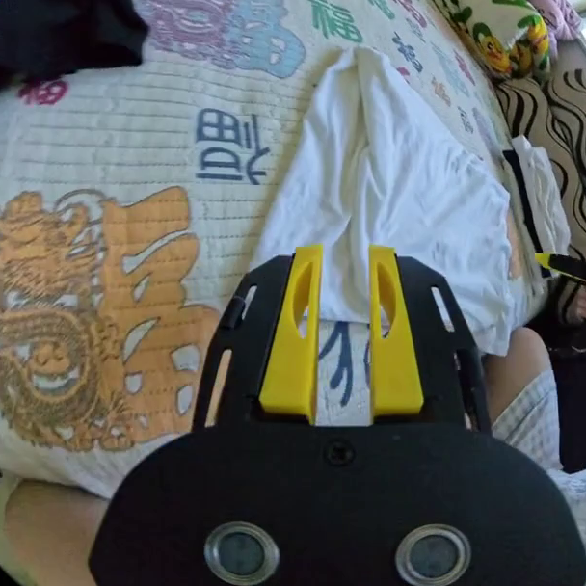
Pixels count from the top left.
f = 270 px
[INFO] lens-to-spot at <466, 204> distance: 321 mm
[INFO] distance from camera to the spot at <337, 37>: 236 mm
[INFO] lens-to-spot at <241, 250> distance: 190 mm
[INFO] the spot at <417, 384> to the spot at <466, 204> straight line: 367 mm
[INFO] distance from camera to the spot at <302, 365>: 77 mm
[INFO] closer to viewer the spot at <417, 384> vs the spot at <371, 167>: the spot at <417, 384>
